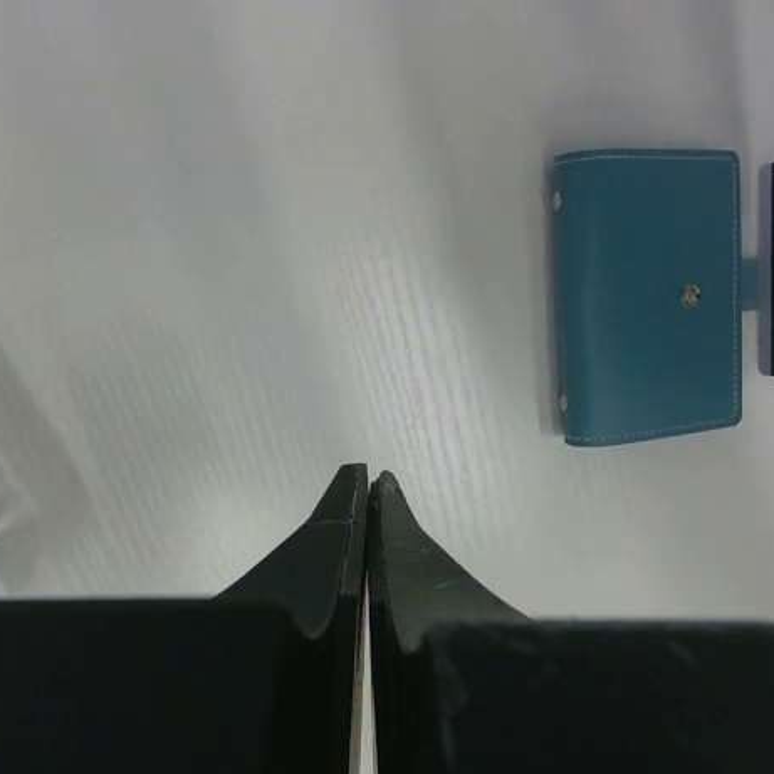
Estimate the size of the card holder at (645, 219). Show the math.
Physical size ≈ 10.3 cm
Opposite edges: (643, 150), (653, 439)
Size in pixels = sqrt((653 - 643)^2 + (439 - 150)^2) = 289 px
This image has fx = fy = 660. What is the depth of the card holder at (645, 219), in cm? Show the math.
Depth = focal length * physical size / size in pixels = 660 * 10.3 / 289 = 23.5 cm
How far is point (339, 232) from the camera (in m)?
0.218
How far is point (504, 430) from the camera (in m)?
0.246
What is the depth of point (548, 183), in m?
0.236
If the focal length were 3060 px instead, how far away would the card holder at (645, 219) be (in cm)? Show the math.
Depth = focal length * physical size / size in pixels = 3060 * 10.3 / 289 = 109.1 cm
